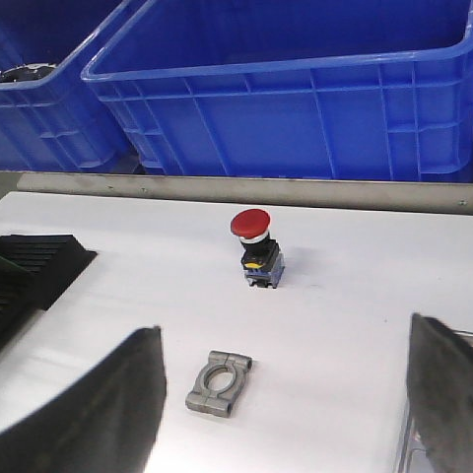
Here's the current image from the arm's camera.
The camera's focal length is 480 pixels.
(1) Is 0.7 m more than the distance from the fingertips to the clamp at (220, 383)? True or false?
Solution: true
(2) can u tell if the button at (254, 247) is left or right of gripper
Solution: left
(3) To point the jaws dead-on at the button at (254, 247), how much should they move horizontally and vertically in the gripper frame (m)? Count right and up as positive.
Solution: [-0.025, -0.109]
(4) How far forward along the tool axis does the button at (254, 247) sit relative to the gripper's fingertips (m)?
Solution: 0.322
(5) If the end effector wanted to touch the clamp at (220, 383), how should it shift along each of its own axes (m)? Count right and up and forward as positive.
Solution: [-0.051, -0.195, 0.236]
